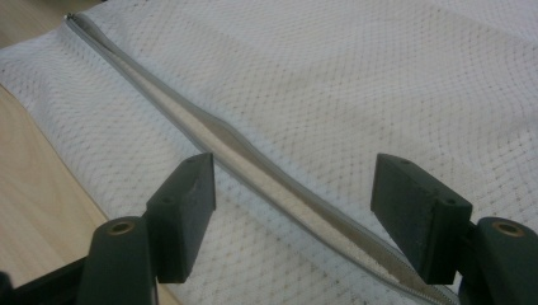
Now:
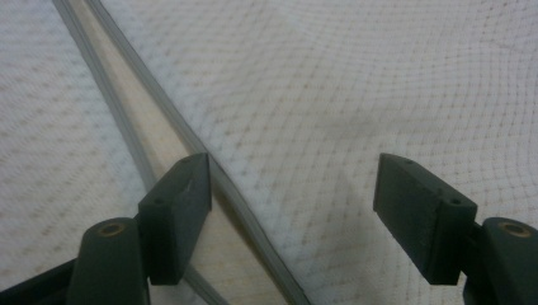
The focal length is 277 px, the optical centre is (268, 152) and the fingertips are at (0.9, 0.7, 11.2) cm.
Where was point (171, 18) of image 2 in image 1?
[176, 59]
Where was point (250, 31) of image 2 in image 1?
[222, 53]
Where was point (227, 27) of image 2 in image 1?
[208, 55]
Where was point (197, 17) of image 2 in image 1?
[190, 54]
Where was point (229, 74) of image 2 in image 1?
[215, 76]
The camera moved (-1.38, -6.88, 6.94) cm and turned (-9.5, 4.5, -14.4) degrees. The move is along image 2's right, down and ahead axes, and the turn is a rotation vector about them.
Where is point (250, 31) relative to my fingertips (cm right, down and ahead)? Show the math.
In image 1: (222, 53)
Lens distortion: small
Without the rotation = (222, 53) rotated by (9.5, -4.5, 14.4) degrees = (230, -16)
Shift in y = -16 - 31 = -47 px
Pixels from centre = -16 - 152 = -168 px
Depth = (focal length * move down - pixels from centre * move ahead) / shift = (277 * (-6.88) - (-168) * 6.94) / (-47) = (-1905.76 - (-1165.92)) / (-47) = -739.84 / (-47) = 15.7 cm
Right of the camera = (x - centre x) * depth / focal length = (250 - 268) * 15.7 / 277 = -1.0 cm
Down from the camera = (y - centre y) * depth / focal length = (31 - 152) * 15.7 / 277 = -6.9 cm
From the fingertips = (right, down, depth) - fingertips = (-1.0, -6.9, 15.7) - (0.9, 0.7, 11.2) = (-1.9, -7.6, 4.5) cm
Between the fingers? no
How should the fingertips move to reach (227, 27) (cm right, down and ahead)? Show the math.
In image 1: (208, 55)
Lens distortion: small
Without the rotation = (208, 55) rotated by (9.5, -4.5, 14.4) degrees = (214, -19)
Shift in y = -19 - 27 = -46 px
Pixels from centre = -19 - 152 = -171 px
Depth = (focal length * move down - pixels from centre * move ahead) / shift = (277 * (-6.88) - (-171) * 6.94) / (-46) = (-1905.76 - (-1186.74)) / (-46) = -719.02 / (-46) = 15.6 cm
Right of the camera = (x - centre x) * depth / focal length = (227 - 268) * 15.6 / 277 = -2.3 cm
Down from the camera = (y - centre y) * depth / focal length = (27 - 152) * 15.6 / 277 = -7.0 cm
From the fingertips = (right, down, depth) - fingertips = (-2.3, -7.0, 15.6) - (0.9, 0.7, 11.2) = (-3.2, -7.7, 4.4) cm
Between the fingers? no
